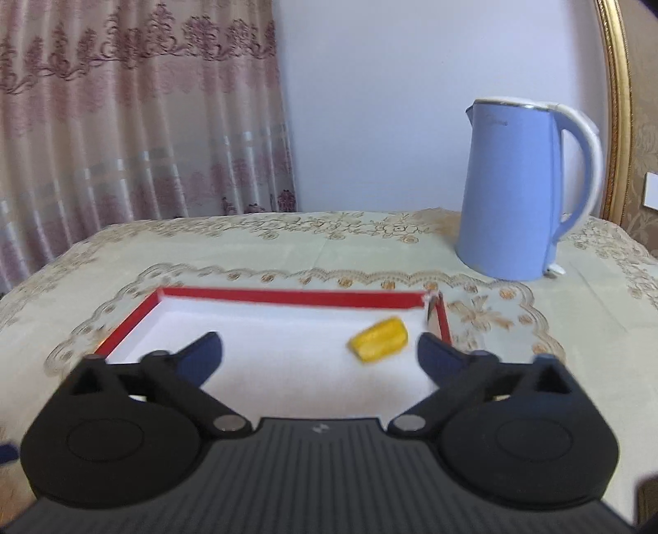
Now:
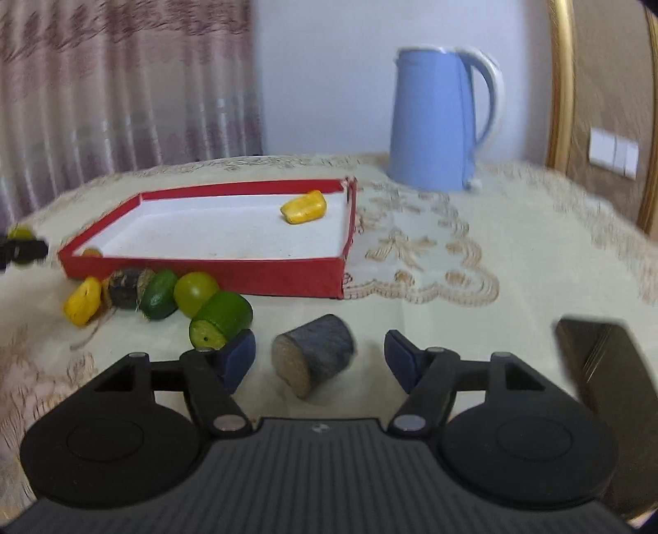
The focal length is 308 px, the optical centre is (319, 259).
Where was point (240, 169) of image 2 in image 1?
[279, 238]
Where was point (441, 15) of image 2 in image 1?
[484, 38]
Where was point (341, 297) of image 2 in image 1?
hidden
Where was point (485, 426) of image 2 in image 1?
on the gripper
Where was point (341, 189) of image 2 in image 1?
[422, 305]
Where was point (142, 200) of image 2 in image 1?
[165, 296]
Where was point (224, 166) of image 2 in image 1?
[259, 231]
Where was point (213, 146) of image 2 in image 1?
[240, 183]
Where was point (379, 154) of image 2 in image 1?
[439, 215]
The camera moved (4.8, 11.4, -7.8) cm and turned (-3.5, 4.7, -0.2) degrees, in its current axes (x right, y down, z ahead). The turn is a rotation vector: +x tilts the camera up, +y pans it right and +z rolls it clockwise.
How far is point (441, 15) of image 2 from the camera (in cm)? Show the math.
In image 1: (484, 38)
Lens distortion: too large to triangulate
Depth by eye ~ 78.6 cm
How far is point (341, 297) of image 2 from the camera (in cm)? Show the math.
In image 1: hidden, so can't triangulate
Depth by eye ~ 22.8 cm
